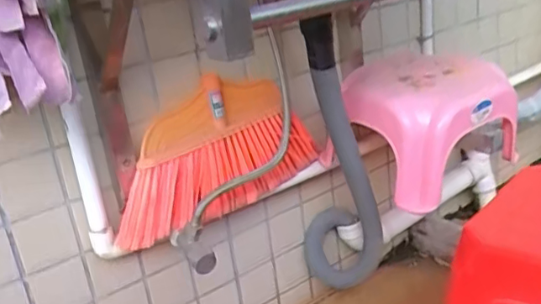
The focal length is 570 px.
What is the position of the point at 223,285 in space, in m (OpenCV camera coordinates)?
(-0.080, 0.225, 0.960)

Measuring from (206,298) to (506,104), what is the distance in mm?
570

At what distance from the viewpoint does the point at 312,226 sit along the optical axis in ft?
3.469

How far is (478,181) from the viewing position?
4.029 ft

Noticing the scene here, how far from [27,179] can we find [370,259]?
0.612 metres

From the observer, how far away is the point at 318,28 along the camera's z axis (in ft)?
2.364

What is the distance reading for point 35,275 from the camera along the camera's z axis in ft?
2.478

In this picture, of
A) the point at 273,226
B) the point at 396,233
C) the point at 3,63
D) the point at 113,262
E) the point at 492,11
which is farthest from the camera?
the point at 492,11

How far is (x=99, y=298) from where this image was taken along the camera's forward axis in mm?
822

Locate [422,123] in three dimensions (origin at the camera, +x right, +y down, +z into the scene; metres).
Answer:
(0.217, -0.040, 0.811)

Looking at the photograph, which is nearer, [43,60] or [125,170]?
[43,60]

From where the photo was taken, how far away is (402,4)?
102.9 cm

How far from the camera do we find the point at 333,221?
1.078 m

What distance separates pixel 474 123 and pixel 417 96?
0.300 ft

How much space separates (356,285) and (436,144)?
1.349ft

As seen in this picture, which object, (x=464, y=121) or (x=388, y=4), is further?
(x=388, y=4)

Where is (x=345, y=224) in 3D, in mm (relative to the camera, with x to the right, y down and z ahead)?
(139, 134, 1049)

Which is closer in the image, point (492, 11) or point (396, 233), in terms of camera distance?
point (396, 233)

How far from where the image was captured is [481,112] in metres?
0.826

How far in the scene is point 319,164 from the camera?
946 millimetres

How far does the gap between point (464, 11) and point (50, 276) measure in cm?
91.4

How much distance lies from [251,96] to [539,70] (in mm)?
736

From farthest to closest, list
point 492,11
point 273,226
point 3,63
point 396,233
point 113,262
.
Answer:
point 492,11
point 396,233
point 273,226
point 113,262
point 3,63
